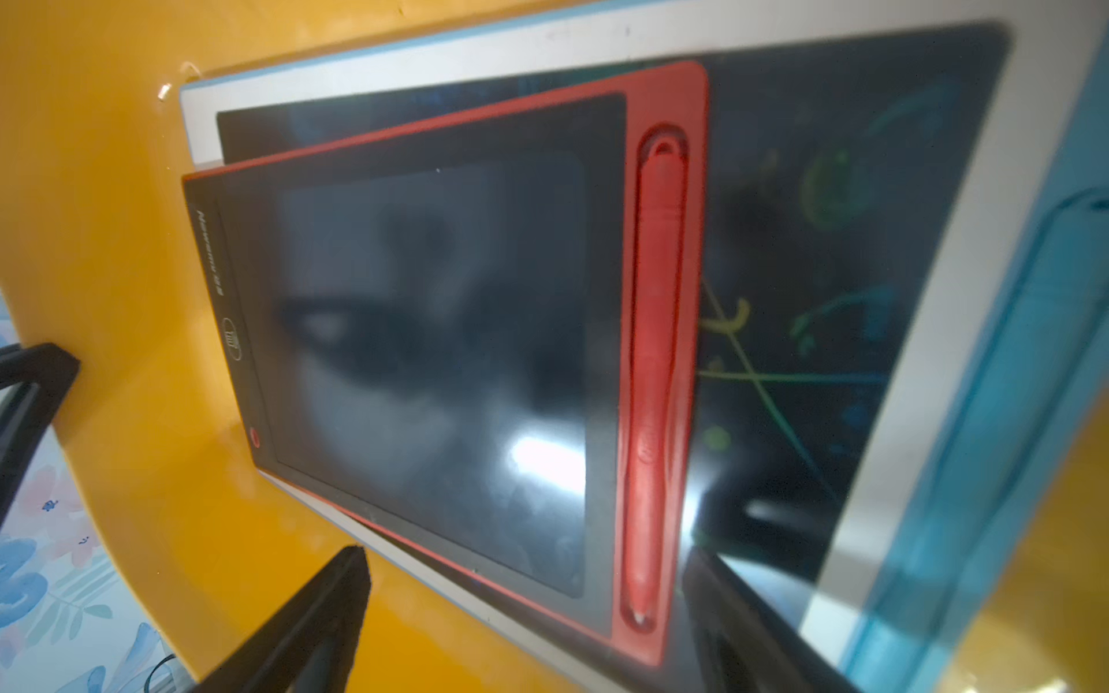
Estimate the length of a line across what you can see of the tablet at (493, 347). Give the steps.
Actual size ≈ 13.7 cm
Opposite edges: (441, 117), (554, 617)
Apparent size = √((554 - 441)² + (617 - 117)²) = 513 px
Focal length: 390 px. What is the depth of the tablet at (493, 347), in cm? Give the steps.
Depth = focal length · actual size / apparent size = 390 · 13.7 / 513 = 10.4 cm
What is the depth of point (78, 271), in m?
0.167
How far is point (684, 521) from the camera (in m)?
0.092
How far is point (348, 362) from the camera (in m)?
0.135
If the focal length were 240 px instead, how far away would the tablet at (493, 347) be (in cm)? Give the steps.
Depth = focal length · actual size / apparent size = 240 · 13.7 / 513 = 6.4 cm
